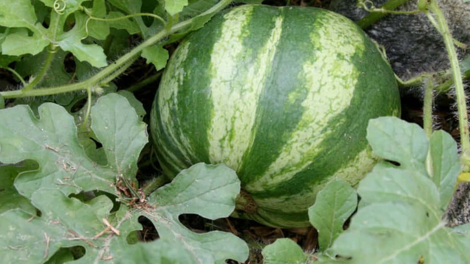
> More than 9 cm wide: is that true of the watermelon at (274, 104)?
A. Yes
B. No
A
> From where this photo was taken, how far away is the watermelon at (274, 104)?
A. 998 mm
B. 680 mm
B
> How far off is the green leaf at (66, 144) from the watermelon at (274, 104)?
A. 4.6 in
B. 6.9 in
B
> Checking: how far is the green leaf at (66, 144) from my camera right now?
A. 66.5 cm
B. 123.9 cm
A
